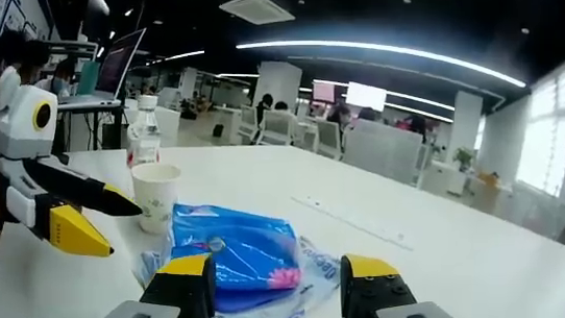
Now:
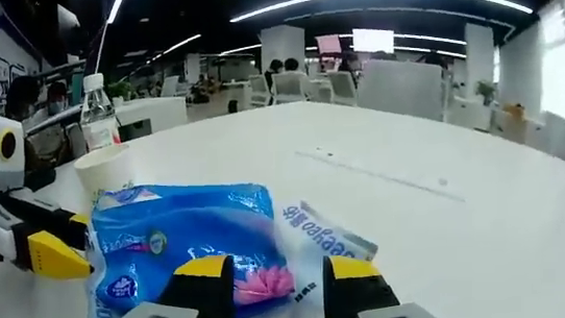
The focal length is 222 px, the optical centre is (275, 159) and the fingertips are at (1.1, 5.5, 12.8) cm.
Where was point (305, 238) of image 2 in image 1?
[306, 257]
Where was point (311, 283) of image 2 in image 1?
[310, 284]
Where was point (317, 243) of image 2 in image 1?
[314, 261]
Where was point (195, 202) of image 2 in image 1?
[245, 223]
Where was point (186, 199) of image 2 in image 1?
[238, 220]
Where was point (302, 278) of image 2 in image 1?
[304, 281]
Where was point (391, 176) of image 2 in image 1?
[361, 227]
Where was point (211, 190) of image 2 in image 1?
[258, 219]
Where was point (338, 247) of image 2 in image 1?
[327, 266]
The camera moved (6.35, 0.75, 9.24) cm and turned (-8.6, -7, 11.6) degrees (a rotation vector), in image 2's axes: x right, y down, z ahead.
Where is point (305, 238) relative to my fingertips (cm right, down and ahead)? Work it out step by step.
Match in image 1: (306, 257)
Lens distortion: small
With the camera's turn undone = (306, 257) rotated by (8.6, 7, -11.6) degrees = (347, 211)
Disparity in x = 347 - 305 = 42 px
Pixels from centre = 347 - 275 = 72 px
Depth = (focal length × move right - pixels from centre × move ahead) / disparity = (222 × 6.35 - 72 × 9.24) / 42 = (1409.7 - 665.28) / 42 = 744.42 / 42 = 17.7 cm
Right of the camera ≈ 2.6 cm
Down from the camera ≈ 6.6 cm
Offset = (right, down, depth) - fingertips = (2.6, 6.6, 17.7) - (1.1, 5.5, 12.8) = (1.5, 1.1, 4.9) cm
Between the fingers? no
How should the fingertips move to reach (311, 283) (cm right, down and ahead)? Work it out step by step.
Match in image 1: (310, 284)
Lens distortion: too large to triangulate
Estimated depth ≈ 13.4 cm
Right of the camera ≈ 2.4 cm
Down from the camera ≈ 8.5 cm
Offset = (right, down, depth) - fingertips = (2.4, 8.5, 13.4) - (1.1, 5.5, 12.8) = (1.3, 3.0, 0.6) cm
Between the fingers? no
